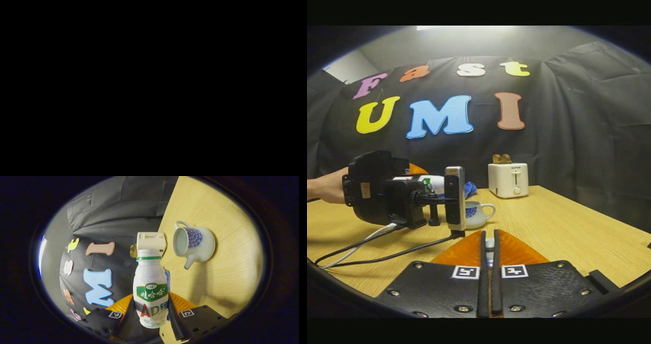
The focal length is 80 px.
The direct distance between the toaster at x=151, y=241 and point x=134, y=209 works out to six hundred ninety-five millimetres.
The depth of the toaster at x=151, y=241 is four hundred sixty-four millimetres.
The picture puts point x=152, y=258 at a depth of one hundred two millimetres.
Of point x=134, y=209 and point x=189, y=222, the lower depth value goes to point x=189, y=222.
